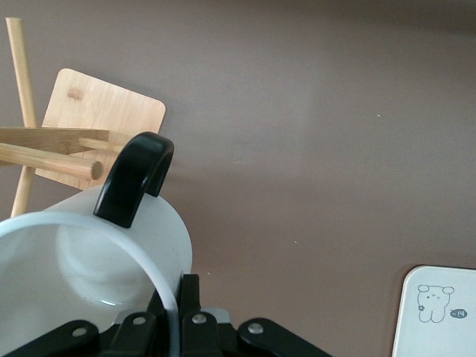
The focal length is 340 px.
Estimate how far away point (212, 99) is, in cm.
49.6
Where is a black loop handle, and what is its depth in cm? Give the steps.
Position in the image: (140, 167)
Opposite edges: (116, 224), (155, 134)
Apparent size = √((155 - 116)² + (224 - 134)²) = 98 px
True size ≈ 4.3 cm
Distance from the camera = focal length × true size / apparent size = 340 × 4.3 / 98 = 14.9 cm
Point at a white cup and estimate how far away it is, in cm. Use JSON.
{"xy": [50, 267], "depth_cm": 18.9}
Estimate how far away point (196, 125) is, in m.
0.499
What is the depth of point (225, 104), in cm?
49.8
